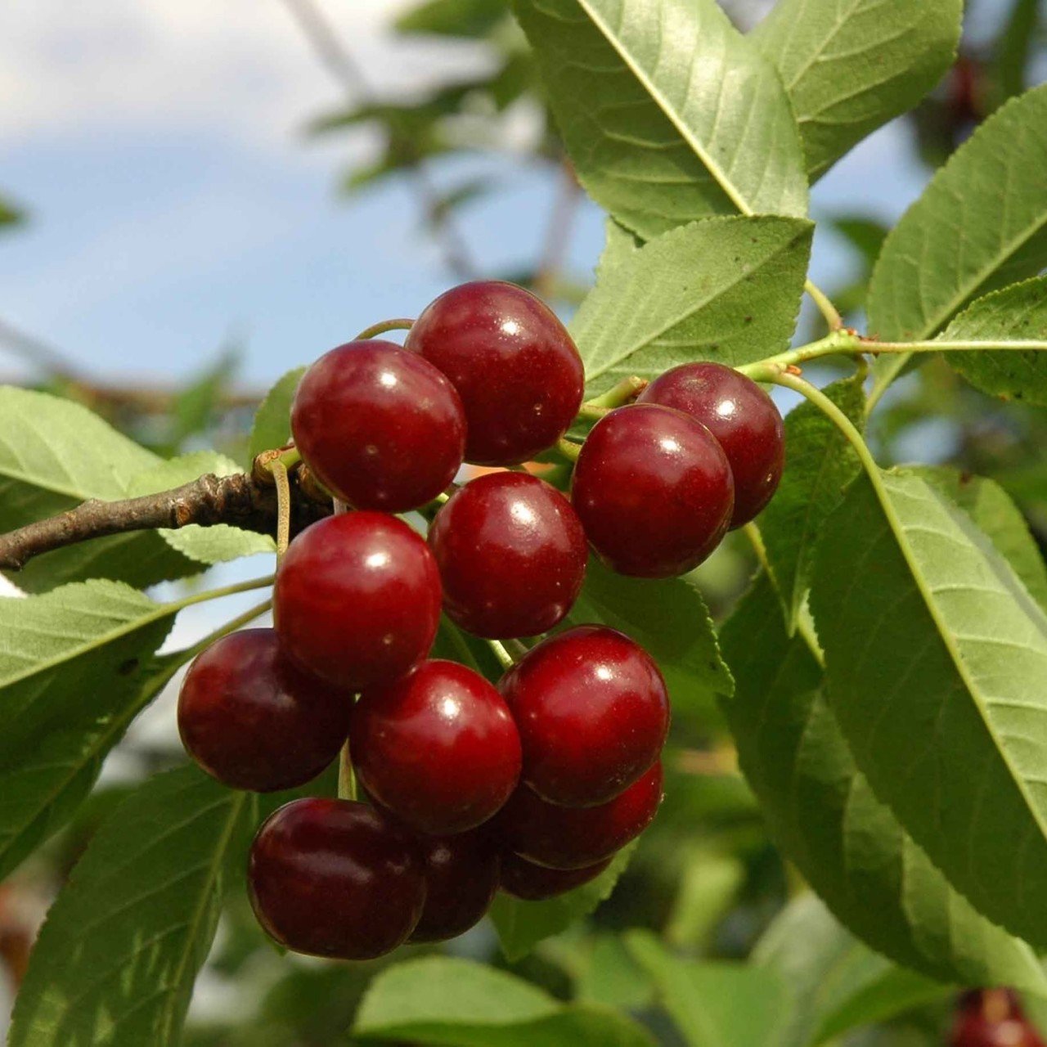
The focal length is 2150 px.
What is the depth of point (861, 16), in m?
0.319
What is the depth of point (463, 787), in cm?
23.7
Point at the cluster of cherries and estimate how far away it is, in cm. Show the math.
Location: (492, 580)
Opposite edges: (314, 952), (576, 350)
Apparent size = sqrt((576 - 314)^2 + (952 - 350)^2) = 657 px
Actual size ≈ 7.5 cm
Distance from the camera = focal length * actual size / apparent size = 2150 * 7.5 / 657 = 24.5 cm
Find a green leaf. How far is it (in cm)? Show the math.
Location: (810, 489)
Opposite edges: (791, 631), (838, 382)
Apparent size = sqrt((838 - 791)^2 + (631 - 382)^2) = 253 px
Actual size ≈ 3.4 cm
Distance from the camera = focal length * actual size / apparent size = 2150 * 3.4 / 253 = 28.9 cm
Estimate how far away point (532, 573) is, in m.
0.242
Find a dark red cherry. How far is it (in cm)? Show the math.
Location: (504, 367)
Opposite edges: (458, 288), (548, 445)
Apparent size = sqrt((548 - 458)^2 + (445 - 288)^2) = 181 px
Actual size ≈ 2.1 cm
Distance from the camera = focal length * actual size / apparent size = 2150 * 2.1 / 181 = 24.9 cm
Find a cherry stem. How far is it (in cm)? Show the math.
Location: (281, 507)
Opposite edges: (279, 563), (280, 459)
Apparent size = sqrt((280 - 279)^2 + (563 - 459)^2) = 104 px
Actual size ≈ 1.2 cm
Distance from the camera = focal length * actual size / apparent size = 2150 * 1.2 / 104 = 24.8 cm
